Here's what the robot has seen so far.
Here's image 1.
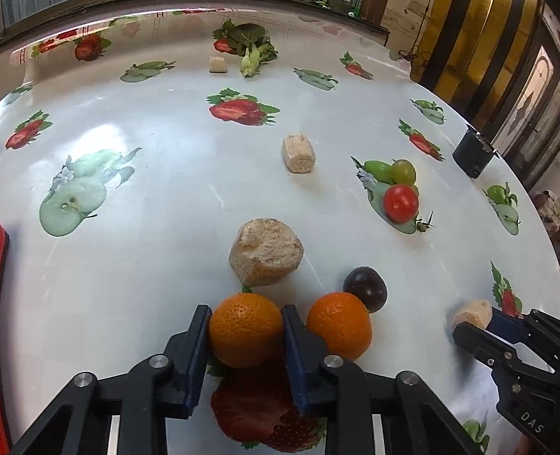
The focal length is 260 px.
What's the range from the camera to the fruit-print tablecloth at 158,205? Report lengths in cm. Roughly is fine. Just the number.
16
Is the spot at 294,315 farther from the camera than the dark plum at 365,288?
No.
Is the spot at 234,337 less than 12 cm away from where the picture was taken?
Yes.
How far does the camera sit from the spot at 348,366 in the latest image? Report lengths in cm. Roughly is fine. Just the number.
7
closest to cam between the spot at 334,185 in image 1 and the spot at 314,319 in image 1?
spot at 314,319 in image 1
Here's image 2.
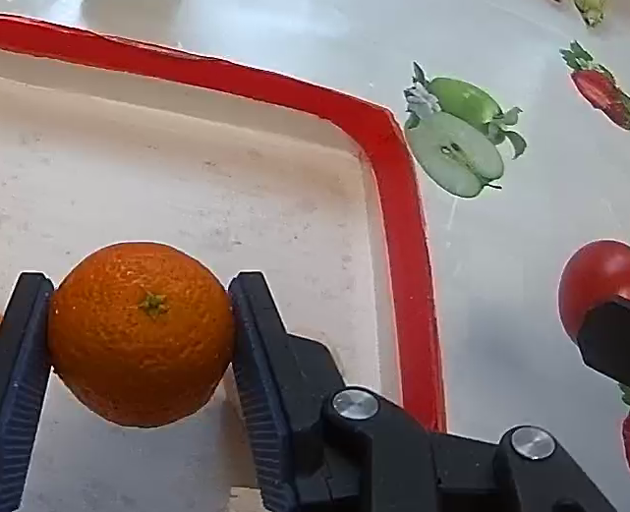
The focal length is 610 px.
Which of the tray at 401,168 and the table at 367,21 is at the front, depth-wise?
tray
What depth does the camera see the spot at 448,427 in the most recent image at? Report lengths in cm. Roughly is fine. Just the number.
22
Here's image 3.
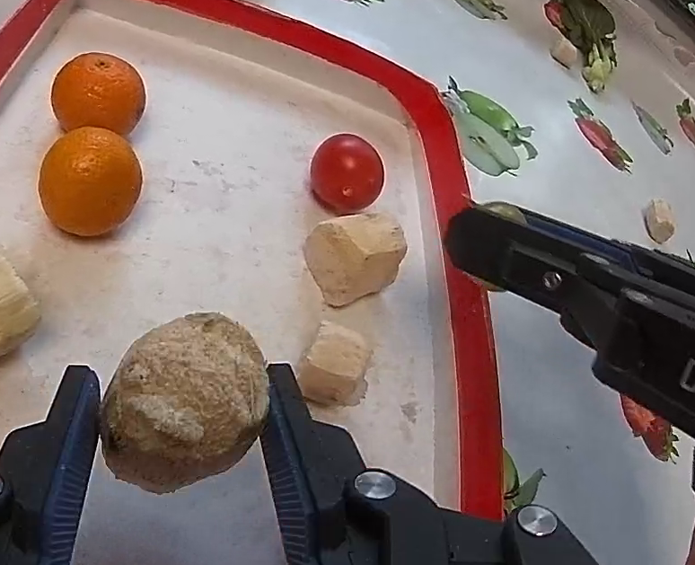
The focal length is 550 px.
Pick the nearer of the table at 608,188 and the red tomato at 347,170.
red tomato
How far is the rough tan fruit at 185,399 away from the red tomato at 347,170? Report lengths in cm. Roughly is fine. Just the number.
14
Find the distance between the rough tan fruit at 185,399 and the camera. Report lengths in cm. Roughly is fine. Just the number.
10
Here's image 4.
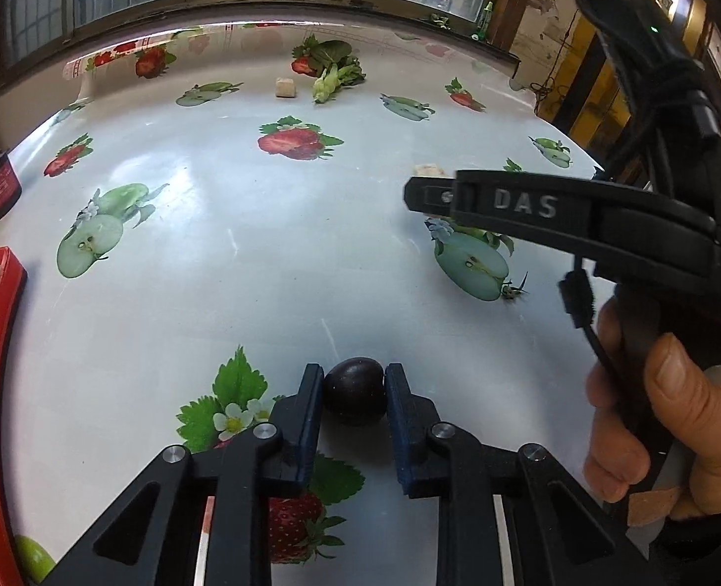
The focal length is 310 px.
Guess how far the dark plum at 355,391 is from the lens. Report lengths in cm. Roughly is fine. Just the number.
11
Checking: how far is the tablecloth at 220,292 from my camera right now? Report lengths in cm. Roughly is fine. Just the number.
14
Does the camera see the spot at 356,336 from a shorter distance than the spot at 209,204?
Yes.
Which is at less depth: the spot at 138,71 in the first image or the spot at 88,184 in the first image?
spot at 88,184 in the first image
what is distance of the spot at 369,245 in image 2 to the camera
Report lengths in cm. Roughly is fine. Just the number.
25
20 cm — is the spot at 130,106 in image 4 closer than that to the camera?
No.
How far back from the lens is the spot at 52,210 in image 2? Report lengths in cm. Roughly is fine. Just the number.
20
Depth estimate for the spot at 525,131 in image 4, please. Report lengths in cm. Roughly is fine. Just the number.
43
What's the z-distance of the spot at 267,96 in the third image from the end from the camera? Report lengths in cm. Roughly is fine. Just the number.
25
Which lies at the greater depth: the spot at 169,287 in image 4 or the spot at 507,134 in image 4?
spot at 507,134 in image 4
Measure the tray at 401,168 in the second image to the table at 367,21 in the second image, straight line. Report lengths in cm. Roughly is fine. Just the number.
14
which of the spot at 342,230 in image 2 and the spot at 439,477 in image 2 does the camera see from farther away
spot at 342,230 in image 2
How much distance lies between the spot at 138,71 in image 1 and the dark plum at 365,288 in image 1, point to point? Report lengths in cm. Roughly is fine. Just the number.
40
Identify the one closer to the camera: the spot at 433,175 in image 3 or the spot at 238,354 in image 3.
spot at 238,354 in image 3
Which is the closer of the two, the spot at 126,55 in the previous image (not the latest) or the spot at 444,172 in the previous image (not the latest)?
spot at 126,55 in the previous image (not the latest)
